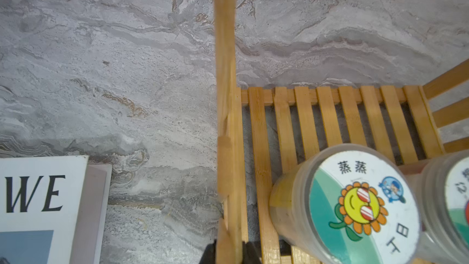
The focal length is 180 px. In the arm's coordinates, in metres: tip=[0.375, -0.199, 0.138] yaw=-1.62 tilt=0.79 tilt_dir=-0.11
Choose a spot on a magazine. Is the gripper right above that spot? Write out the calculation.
Magazine: at (28, 204)
Where the gripper would land: (229, 248)
Gap right in the picture ≈ -0.187 m
Gap up in the picture ≈ 0.023 m
Picture right, in the arm's axes = (cos(yaw), sin(yaw)) = (cos(-1.62), sin(-1.62)) = (-0.049, -0.999)
Picture up, in the arm's axes = (-sin(yaw), cos(yaw)) = (0.999, -0.049)
Move = gap right · picture right + gap up · picture up = -0.187 · (-0.049, -0.999) + 0.023 · (0.999, -0.049) = (0.032, 0.186) m
Goal = tip + move = (0.375, -0.199) + (0.032, 0.186) = (0.407, -0.013) m
Length of the move = √(0.032² + 0.186²) = 0.189 m
Lined up (within 0.02 m)? 0.189 ≥ 0.02, so no
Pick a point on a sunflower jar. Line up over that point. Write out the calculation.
Sunflower jar: at (361, 219)
Where the gripper would land: (229, 248)
Gap right in the picture ≈ 0.087 m
Gap up in the picture ≈ 0.011 m
Picture right, in the arm's axes = (cos(yaw), sin(yaw)) = (cos(-1.62), sin(-1.62)) = (-0.049, -0.999)
Picture up, in the arm's axes = (-sin(yaw), cos(yaw)) = (0.999, -0.049)
Move = gap right · picture right + gap up · picture up = 0.087 · (-0.049, -0.999) + 0.011 · (0.999, -0.049) = (0.007, -0.087) m
Goal = tip + move = (0.375, -0.199) + (0.007, -0.087) = (0.382, -0.286) m
Length of the move = √(0.007² + (-0.087)²) = 0.087 m
Already lined up (within 0.02 m)? 0.087 ≥ 0.02, so no
